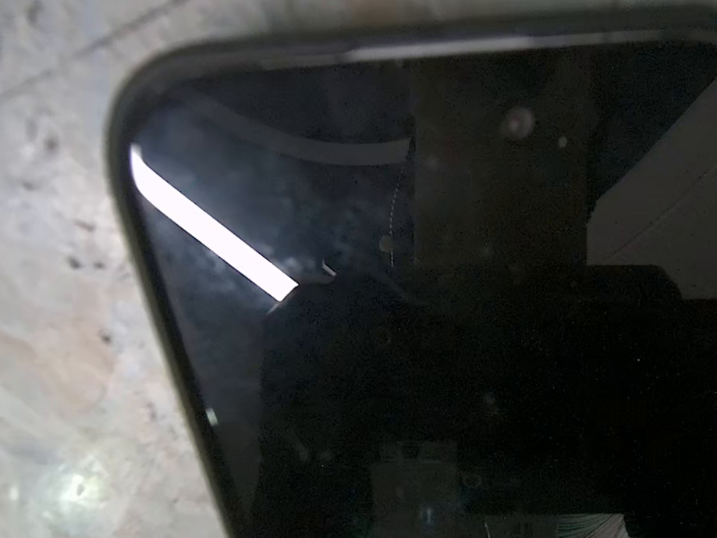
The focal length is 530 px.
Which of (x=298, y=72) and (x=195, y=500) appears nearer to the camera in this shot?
(x=298, y=72)

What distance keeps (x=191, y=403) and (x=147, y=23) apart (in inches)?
1.75

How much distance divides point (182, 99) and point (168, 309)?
2.4 cm

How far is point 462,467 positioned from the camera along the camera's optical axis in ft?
0.23

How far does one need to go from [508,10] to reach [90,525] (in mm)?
100

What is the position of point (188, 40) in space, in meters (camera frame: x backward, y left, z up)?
(-0.070, 0.018, 0.024)

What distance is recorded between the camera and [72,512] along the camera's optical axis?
10.0cm

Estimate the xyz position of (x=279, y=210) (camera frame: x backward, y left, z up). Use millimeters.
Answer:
(-68, 8, 6)

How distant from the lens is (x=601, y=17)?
57mm

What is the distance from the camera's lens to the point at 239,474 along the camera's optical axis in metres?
0.08

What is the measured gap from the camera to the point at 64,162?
0.08m

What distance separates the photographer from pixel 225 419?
78mm

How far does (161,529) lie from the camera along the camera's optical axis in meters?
0.10

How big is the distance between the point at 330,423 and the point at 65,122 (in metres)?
0.05

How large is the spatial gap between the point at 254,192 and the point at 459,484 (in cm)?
4.5

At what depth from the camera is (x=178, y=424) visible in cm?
8.9

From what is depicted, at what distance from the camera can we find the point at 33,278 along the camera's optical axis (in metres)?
0.09

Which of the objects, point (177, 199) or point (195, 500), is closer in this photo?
point (177, 199)

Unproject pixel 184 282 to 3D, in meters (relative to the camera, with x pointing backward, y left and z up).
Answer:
(-0.074, 0.020, -0.002)

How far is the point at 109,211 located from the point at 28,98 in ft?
0.05
